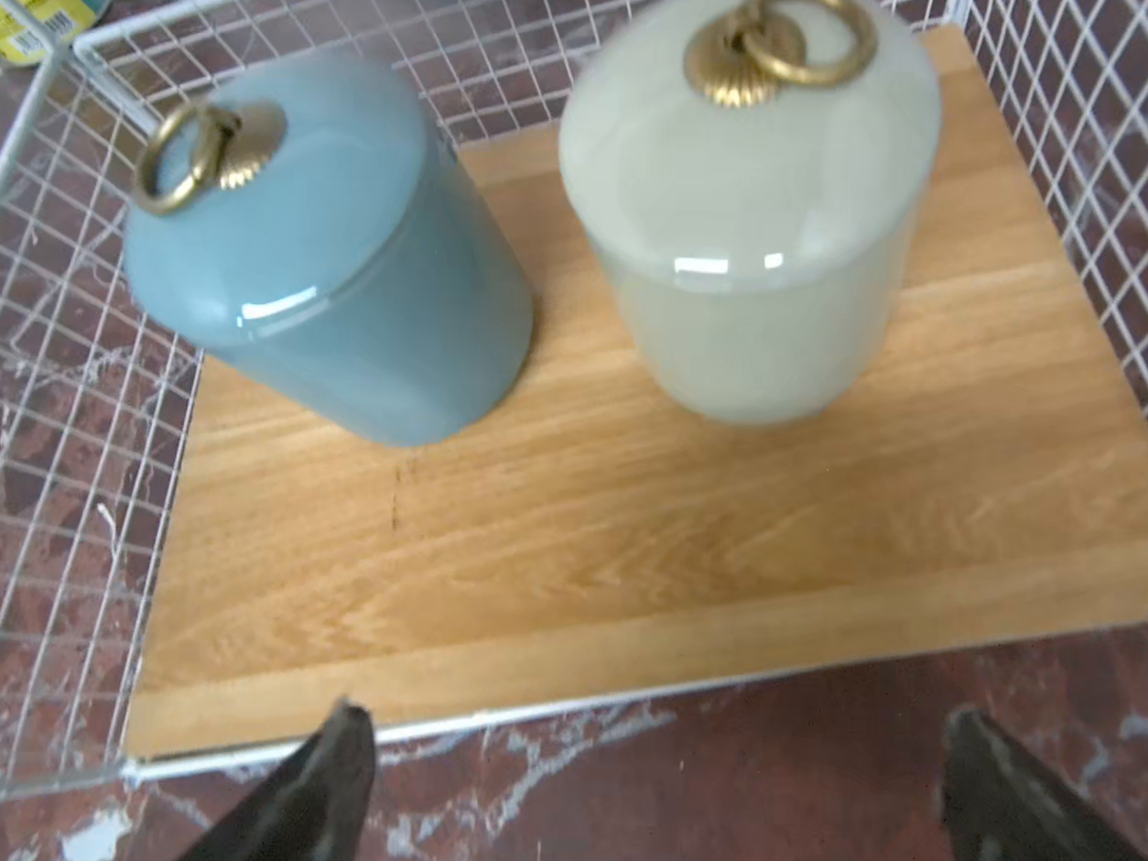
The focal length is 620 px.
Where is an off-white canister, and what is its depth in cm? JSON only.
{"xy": [752, 119], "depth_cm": 10.8}
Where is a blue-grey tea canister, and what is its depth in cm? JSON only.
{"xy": [319, 249], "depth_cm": 12.6}
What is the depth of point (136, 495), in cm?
22.5
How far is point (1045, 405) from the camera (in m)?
0.165
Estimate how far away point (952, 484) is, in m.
0.162
